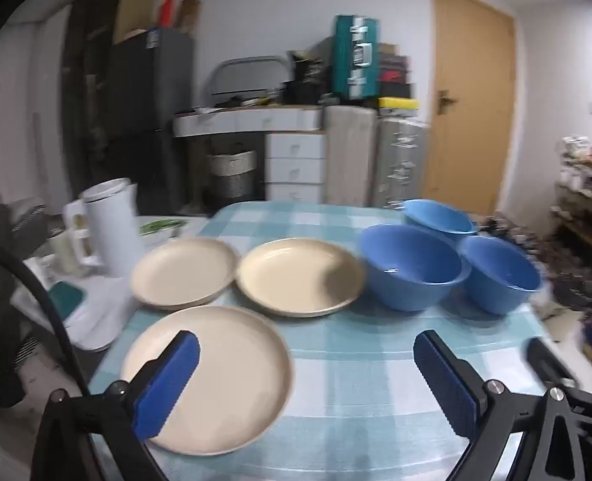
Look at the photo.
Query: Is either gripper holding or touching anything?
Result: No, the grippers look open and empty.
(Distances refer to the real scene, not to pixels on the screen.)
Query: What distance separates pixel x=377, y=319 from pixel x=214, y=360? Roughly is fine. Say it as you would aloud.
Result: nine inches
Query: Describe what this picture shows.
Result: A table with a green-and-white checked cloth holds cream plates and blue bowls in a cluttered room, with black robot grippers in the foreground.
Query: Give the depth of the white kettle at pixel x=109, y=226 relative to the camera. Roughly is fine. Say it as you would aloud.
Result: twenty inches
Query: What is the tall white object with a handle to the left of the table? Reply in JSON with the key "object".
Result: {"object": "kettle or pitcher"}
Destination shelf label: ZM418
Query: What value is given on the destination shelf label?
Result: The destination shelf label is ZM418.
